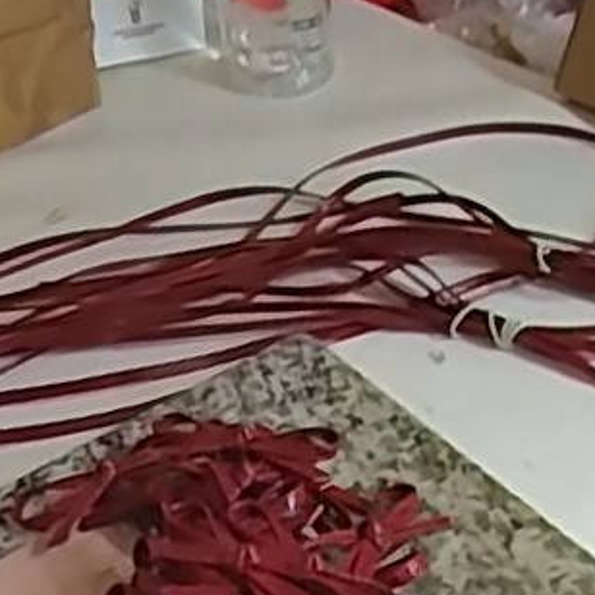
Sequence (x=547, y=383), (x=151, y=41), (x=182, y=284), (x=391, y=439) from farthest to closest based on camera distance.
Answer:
(x=151, y=41) → (x=182, y=284) → (x=547, y=383) → (x=391, y=439)

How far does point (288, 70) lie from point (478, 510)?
0.439 m

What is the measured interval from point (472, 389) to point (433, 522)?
112mm

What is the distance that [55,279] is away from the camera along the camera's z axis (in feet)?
2.088

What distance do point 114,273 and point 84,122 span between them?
0.197 metres

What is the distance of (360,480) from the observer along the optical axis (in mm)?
472

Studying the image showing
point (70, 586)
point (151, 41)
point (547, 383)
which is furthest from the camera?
point (151, 41)

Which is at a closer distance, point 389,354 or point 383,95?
point 389,354

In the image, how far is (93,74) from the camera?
78.1 cm

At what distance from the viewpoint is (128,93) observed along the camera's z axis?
82.6 centimetres

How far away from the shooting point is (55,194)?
2.331ft

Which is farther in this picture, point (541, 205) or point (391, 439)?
point (541, 205)

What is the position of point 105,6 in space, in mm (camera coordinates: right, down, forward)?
(-142, -214, 840)

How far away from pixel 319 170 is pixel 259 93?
14.5cm

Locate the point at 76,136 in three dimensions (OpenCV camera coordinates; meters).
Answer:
(-0.152, -0.111, 0.782)

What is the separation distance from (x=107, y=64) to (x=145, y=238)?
25.9 centimetres

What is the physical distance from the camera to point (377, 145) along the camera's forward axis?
2.372ft

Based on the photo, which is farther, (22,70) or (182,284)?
(22,70)

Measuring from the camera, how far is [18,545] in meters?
0.454

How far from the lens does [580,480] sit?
491 mm

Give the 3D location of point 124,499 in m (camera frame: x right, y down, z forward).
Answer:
(-0.070, 0.082, 0.457)

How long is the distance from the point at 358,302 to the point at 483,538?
0.601 feet

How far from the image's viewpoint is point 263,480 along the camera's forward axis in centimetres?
44.7
